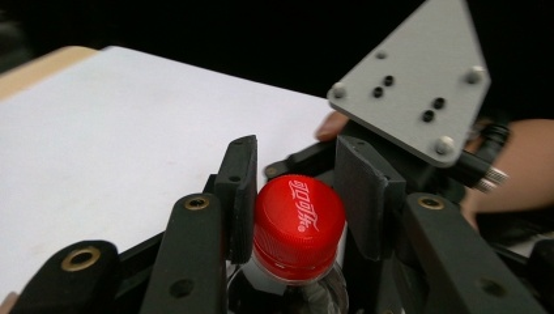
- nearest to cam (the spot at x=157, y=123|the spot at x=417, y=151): The spot at x=417, y=151.
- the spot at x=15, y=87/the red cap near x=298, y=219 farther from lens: The spot at x=15, y=87.
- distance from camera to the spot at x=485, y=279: 5 cm.
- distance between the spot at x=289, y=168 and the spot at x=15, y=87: 52 cm.
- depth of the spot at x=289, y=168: 17 cm.
